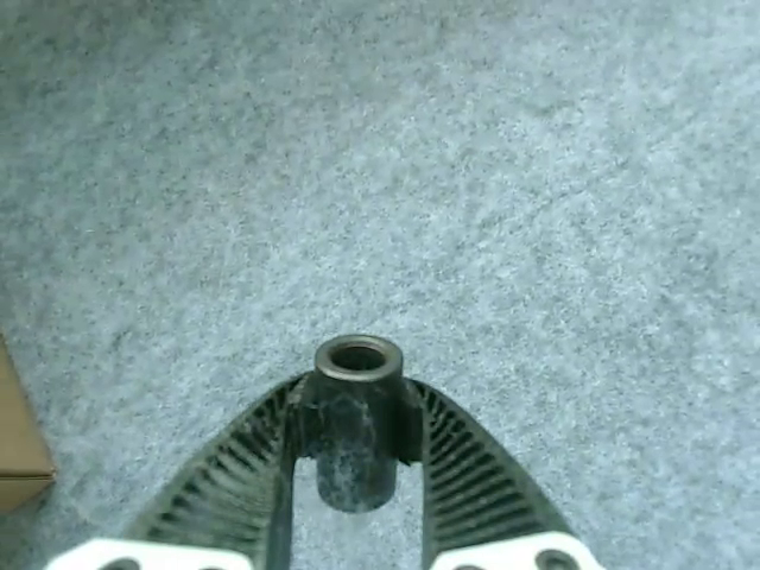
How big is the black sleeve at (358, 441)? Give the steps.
Real span ≈ 4.0 cm
Edges: (357, 512), (361, 335)
Apparent span = √((361 − 357)² + (512 − 335)²) = 177 px
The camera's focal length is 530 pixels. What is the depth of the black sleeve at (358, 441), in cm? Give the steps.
Depth = focal length × real span / apparent span = 530 × 4.0 / 177 = 12.0 cm
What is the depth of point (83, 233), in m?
0.248
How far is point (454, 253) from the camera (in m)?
0.216
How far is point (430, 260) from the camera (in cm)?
21.7
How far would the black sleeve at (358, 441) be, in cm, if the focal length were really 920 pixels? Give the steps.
Depth = focal length × real span / apparent span = 920 × 4.0 / 177 = 20.8 cm
